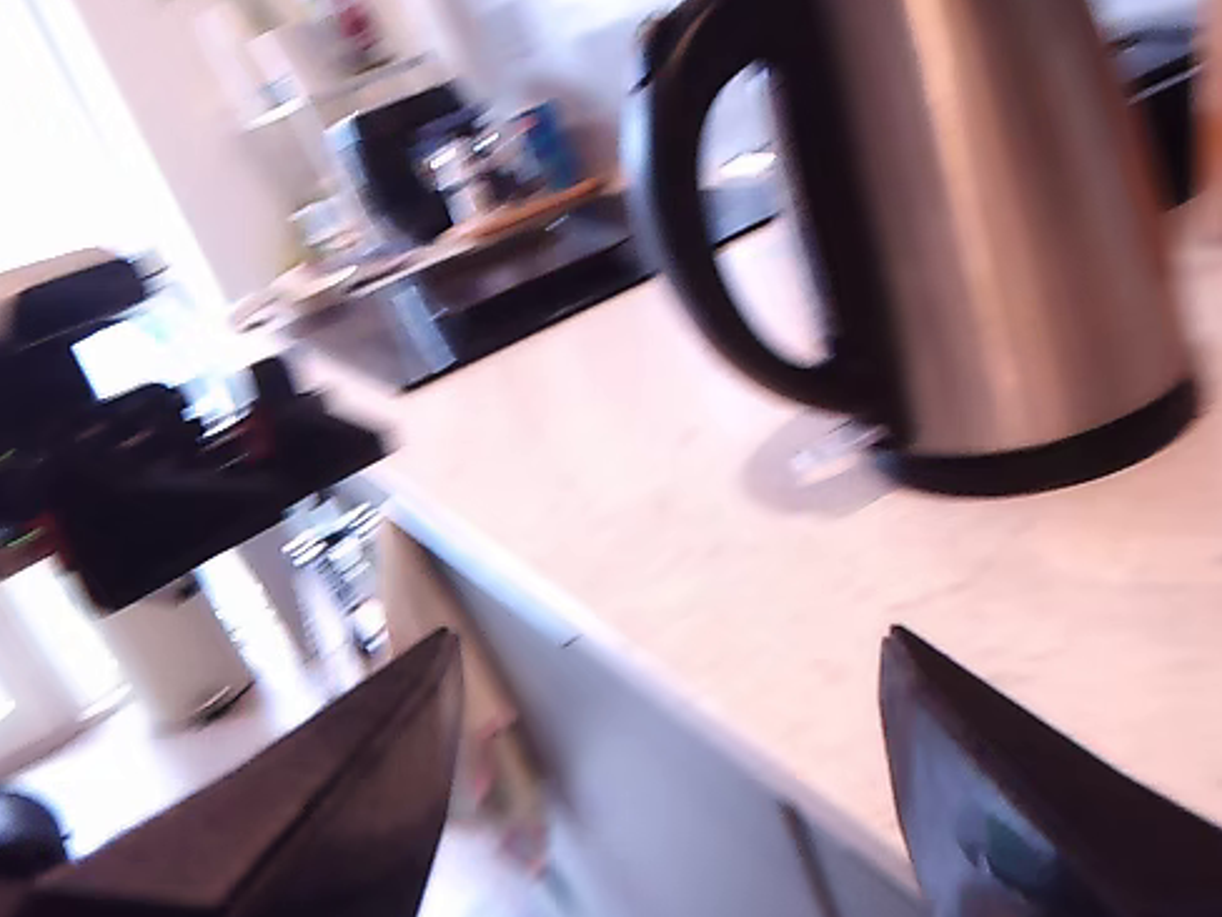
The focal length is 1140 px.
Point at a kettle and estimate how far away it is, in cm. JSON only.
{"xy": [962, 169], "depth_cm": 44.0}
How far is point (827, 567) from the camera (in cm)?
47.2
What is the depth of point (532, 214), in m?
1.785
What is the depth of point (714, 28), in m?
0.426
